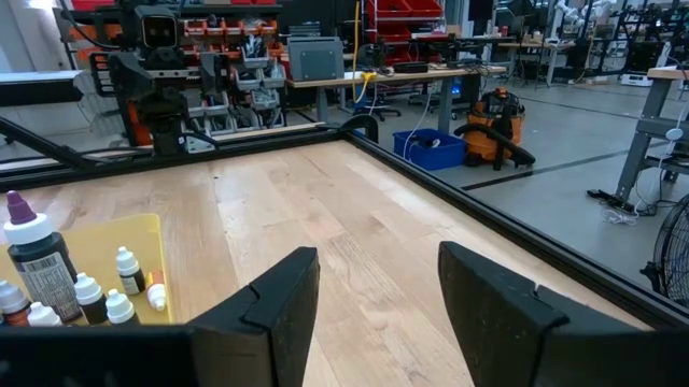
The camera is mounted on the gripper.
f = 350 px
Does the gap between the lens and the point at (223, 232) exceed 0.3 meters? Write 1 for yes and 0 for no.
1
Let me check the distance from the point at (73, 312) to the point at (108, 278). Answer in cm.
Around 4.6 centimeters, point to point.
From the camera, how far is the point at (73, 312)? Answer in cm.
It's about 30.1 centimeters away.
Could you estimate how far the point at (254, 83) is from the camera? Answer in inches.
It's 86.4 inches away.
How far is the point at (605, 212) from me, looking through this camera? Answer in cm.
Somewhere near 204.1 centimeters.
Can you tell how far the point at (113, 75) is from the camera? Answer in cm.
The point at (113, 75) sits about 45.0 centimeters away.
